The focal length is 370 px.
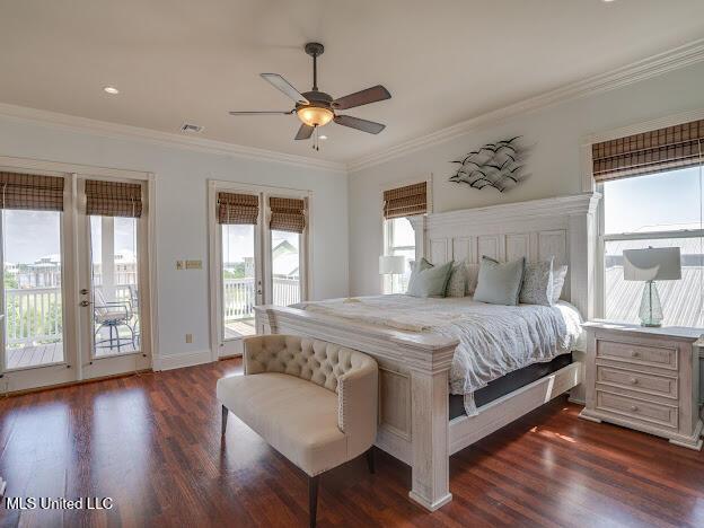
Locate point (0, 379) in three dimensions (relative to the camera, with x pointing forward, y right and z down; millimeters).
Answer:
(3678, -3460, 1139)

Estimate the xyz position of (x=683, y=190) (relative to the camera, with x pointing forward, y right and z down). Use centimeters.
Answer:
(295, 262, -58)

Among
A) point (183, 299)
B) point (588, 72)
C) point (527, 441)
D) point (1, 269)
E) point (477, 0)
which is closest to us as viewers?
point (477, 0)

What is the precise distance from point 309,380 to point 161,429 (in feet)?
4.26

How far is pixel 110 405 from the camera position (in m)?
3.42

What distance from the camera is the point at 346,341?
2514 mm

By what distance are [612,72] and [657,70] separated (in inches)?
11.8

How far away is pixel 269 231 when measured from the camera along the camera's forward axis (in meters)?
5.36

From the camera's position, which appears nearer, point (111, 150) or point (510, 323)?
point (510, 323)

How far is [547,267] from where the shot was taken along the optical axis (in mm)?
3264

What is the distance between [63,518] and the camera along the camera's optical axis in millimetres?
1935

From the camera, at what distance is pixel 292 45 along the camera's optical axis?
2.66m

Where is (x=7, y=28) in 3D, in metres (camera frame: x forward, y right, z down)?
(2.40, -2.22, -1.51)

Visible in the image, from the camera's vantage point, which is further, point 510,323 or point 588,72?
point 588,72

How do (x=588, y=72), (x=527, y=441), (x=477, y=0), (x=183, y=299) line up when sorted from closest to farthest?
(x=477, y=0) → (x=527, y=441) → (x=588, y=72) → (x=183, y=299)

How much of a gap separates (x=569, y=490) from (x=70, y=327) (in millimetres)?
4716

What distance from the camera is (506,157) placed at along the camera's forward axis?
3967 mm

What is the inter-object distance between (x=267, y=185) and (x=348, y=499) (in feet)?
13.8

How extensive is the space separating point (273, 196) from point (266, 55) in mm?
2710

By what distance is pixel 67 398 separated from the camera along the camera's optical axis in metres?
3.60

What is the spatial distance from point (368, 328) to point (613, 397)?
6.72ft

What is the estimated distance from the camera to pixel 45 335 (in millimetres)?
3936
